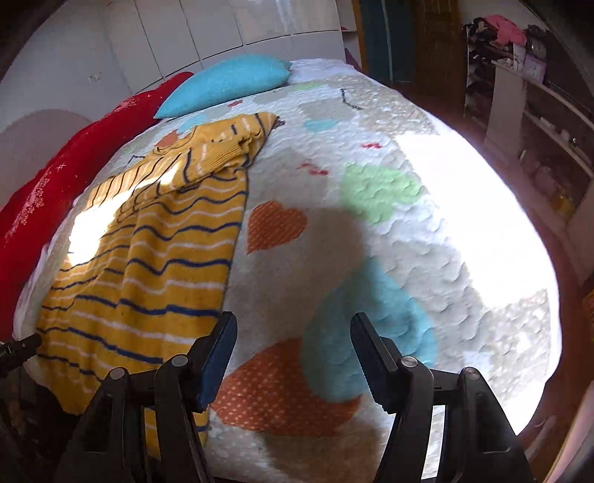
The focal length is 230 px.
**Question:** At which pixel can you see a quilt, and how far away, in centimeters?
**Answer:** (408, 242), 16.0 cm

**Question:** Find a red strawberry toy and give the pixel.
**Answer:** I can't find the red strawberry toy in this picture.

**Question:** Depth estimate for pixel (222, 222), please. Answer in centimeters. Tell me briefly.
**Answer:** 20.5 cm from the camera.

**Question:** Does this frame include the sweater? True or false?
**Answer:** True

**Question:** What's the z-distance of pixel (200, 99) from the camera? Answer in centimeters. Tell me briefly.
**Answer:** Around 51.4 cm.

